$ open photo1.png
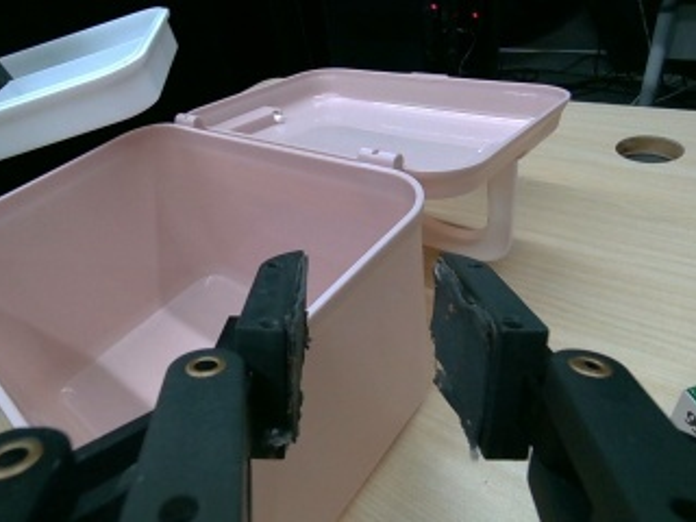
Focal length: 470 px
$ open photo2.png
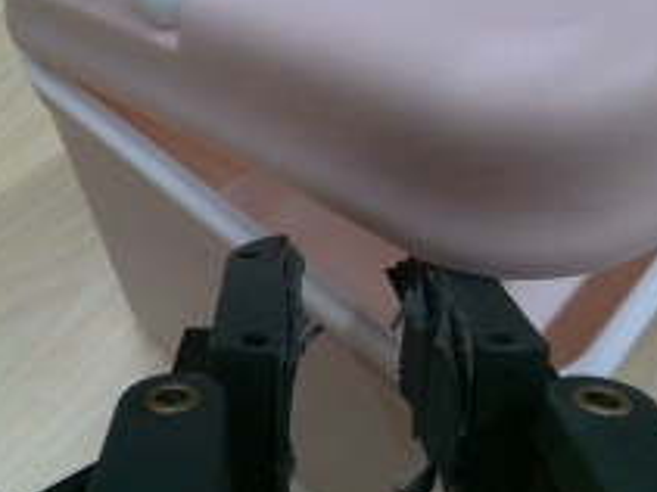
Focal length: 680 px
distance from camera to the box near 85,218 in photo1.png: 0.285 metres.
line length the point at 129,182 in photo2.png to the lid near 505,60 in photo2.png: 0.106 metres.
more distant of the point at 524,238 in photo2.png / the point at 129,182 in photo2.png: The point at 129,182 in photo2.png.
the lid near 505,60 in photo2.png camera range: 0.081 metres.
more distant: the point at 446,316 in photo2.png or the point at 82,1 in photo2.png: The point at 82,1 in photo2.png.
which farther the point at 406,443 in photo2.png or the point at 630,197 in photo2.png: The point at 406,443 in photo2.png.
